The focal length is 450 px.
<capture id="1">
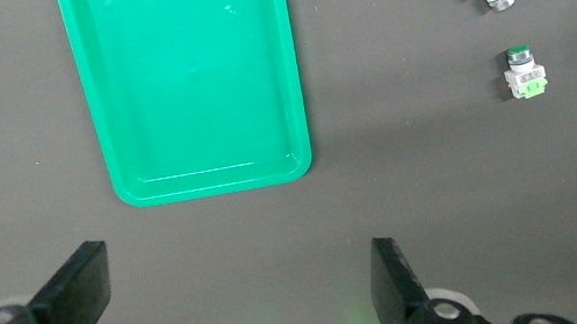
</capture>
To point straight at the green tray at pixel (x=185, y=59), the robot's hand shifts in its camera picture up.
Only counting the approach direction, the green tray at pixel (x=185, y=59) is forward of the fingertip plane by 16.5 inches.
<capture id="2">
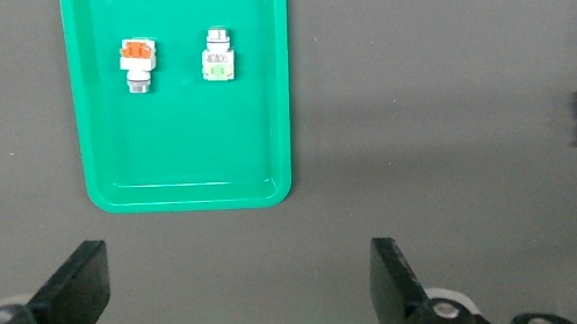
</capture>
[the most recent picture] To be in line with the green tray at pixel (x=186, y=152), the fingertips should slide 4.0 inches left.
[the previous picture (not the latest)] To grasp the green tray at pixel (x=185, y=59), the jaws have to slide left.
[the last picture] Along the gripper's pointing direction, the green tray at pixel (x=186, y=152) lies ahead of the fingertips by 17.0 inches.
